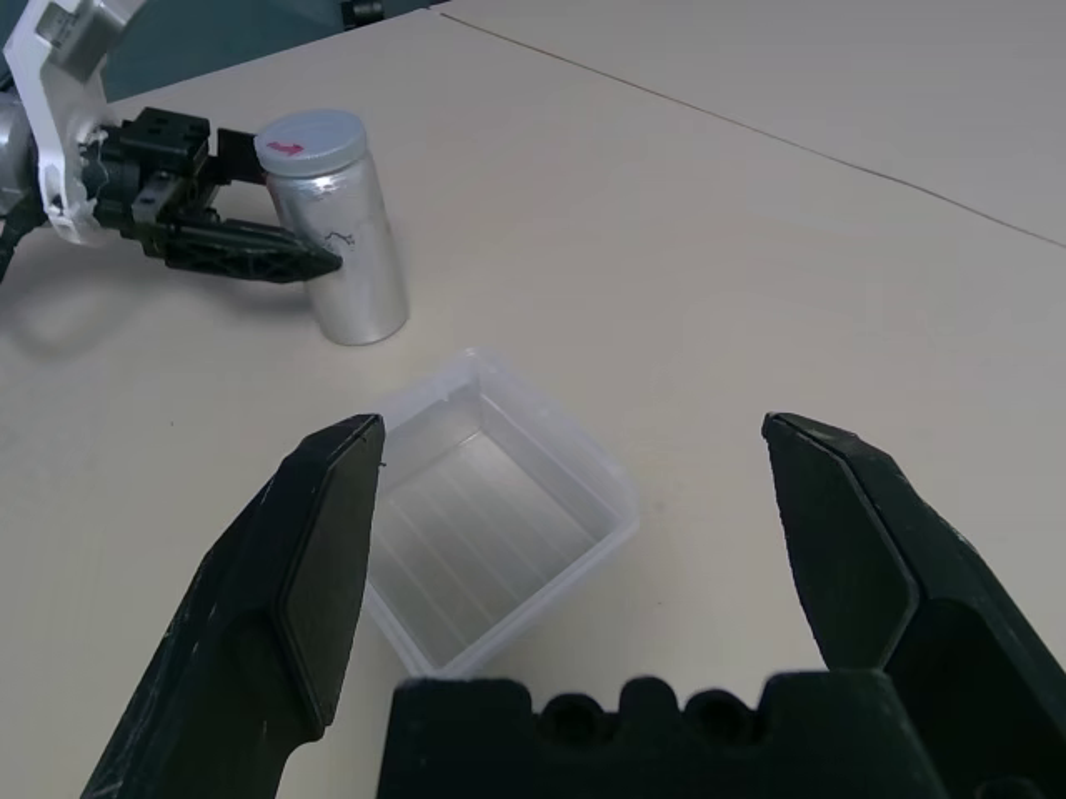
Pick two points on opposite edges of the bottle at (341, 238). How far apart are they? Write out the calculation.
Real size ~ 12.5 cm
Edges: (301, 113), (374, 341)
Size in pixels = sqrt((374 - 301)**2 + (341 - 113)**2) = 239 px
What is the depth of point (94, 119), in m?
0.315
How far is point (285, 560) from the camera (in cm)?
8.3
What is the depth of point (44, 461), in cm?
33.1
